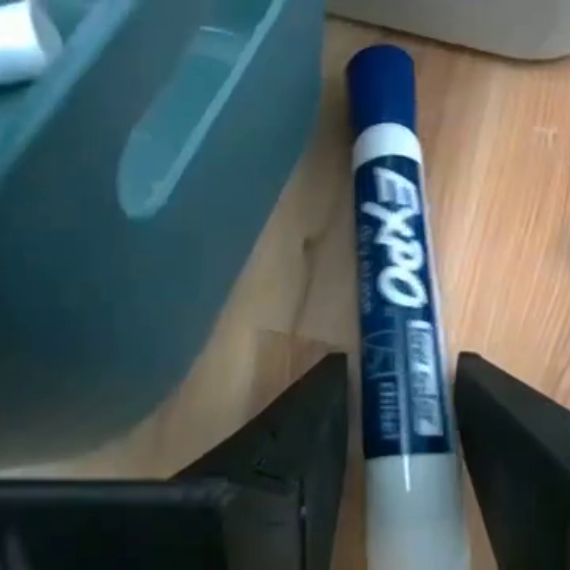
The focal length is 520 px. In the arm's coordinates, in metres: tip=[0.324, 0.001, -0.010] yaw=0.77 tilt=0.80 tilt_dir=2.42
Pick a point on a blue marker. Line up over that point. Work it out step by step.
Blue marker: at (388, 301)
Going straight down, the gripper lands at: (405, 379)
Error right in the picture: about -0.003 m
Error up in the picture: about 0.011 m
Picture right, in the arm's axes = (cos(yaw), sin(yaw)) = (cos(0.77), sin(0.77)) = (0.718, 0.696)
Picture up, in the arm's axes = (-sin(yaw), cos(yaw)) = (-0.696, 0.718)
Move = error right * picture right + error up * picture up = -0.003 * (0.718, 0.696) + 0.011 * (-0.696, 0.718) = (-0.010, 0.006) m
Target = tip + move = (0.324, 0.001) + (-0.010, 0.006) = (0.314, 0.007) m
Length of the move = sqrt((-0.010)^2 + 0.006^2) = 0.012 m
Lined up to begin with (within 0.02 m)? 0.012 < 0.02, so yes
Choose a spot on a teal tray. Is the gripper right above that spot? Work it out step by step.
Teal tray: at (56, 206)
Going straight down, the gripper lands at: (405, 379)
Error right in the picture: about -0.044 m
Error up in the picture: about 0.006 m
Picture right, in the arm's axes = (cos(yaw), sin(yaw)) = (cos(0.77), sin(0.77)) = (0.718, 0.696)
Picture up, in the arm's axes = (-sin(yaw), cos(yaw)) = (-0.696, 0.718)
Move = error right * picture right + error up * picture up = -0.044 * (0.718, 0.696) + 0.006 * (-0.696, 0.718) = (-0.036, -0.026) m
Target = tip + move = (0.324, 0.001) + (-0.036, -0.026) = (0.288, -0.025) m
Length of the move = sqrt((-0.036)^2 + (-0.026)^2) = 0.044 m
Lined up (within 0.02 m)? 0.044 >= 0.02, so no
